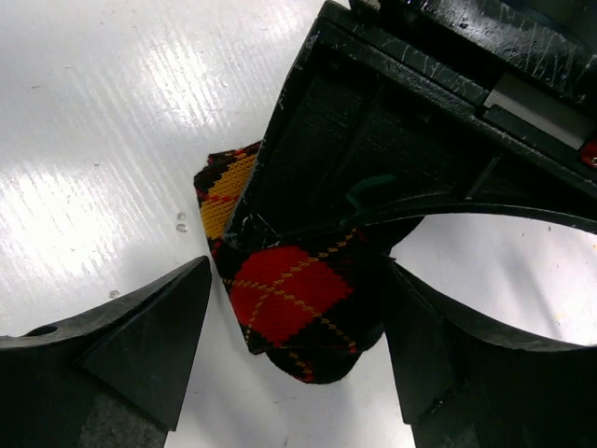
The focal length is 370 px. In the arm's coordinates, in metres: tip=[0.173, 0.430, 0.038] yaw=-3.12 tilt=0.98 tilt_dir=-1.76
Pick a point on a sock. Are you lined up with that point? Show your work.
Sock: at (298, 302)
Where the gripper would land, going straight down: (293, 267)
Gap right in the picture ≈ -0.003 m
Gap up in the picture ≈ -0.011 m
Picture right, in the arm's axes = (cos(yaw), sin(yaw)) = (cos(-3.12), sin(-3.12)) = (-1.000, -0.022)
Picture up, in the arm's axes = (-sin(yaw), cos(yaw)) = (0.022, -1.000)
Move = gap right × picture right + gap up × picture up = -0.003 × (-1.000, -0.022) + (-0.011) × (0.022, -1.000) = (0.003, 0.011) m
New position = tip + move = (0.173, 0.430) + (0.003, 0.011) = (0.176, 0.441) m
Length of the move = √(0.003² + 0.011²) = 0.011 m
Lined up (within 0.02 m)? 0.011 < 0.02, so yes
